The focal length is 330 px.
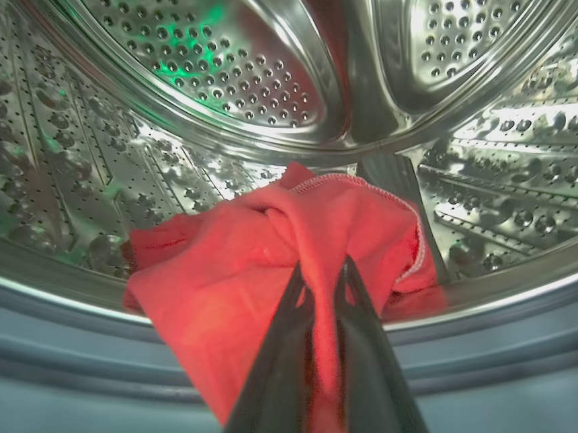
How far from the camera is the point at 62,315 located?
0.12 metres

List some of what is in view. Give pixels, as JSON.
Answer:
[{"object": "perforated steel drum", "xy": [205, 63]}]

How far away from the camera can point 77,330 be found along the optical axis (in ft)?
0.39

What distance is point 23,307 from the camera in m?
0.11

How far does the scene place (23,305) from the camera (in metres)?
0.11

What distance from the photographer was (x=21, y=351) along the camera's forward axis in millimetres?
107
